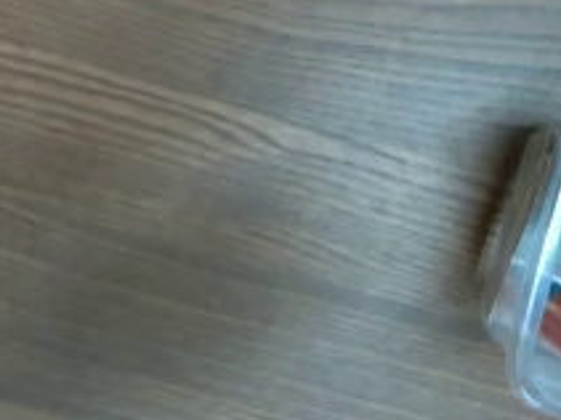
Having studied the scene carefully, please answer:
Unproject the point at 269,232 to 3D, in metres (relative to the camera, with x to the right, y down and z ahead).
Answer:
(-0.004, 0.010, 0.422)

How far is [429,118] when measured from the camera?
420mm

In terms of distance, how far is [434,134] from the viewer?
16.56 inches

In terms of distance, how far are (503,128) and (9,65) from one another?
239 millimetres

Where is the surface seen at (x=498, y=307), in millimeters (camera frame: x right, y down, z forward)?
(107, 47, 420)

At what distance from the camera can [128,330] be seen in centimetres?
42.3

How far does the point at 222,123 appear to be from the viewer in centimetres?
41.8

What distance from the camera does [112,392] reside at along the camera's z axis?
0.42 meters

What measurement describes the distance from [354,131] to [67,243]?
0.14 m

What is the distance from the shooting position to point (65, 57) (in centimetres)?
41.4

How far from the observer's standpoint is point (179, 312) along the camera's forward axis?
1.387ft

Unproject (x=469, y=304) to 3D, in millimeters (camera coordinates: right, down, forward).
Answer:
(94, 46, 427)

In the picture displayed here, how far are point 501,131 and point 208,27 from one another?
15.2 cm

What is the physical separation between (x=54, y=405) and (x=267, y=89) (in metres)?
0.18

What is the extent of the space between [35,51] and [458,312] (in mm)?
238

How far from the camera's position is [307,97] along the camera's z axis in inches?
16.46

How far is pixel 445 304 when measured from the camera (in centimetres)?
42.6

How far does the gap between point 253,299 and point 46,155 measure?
118mm
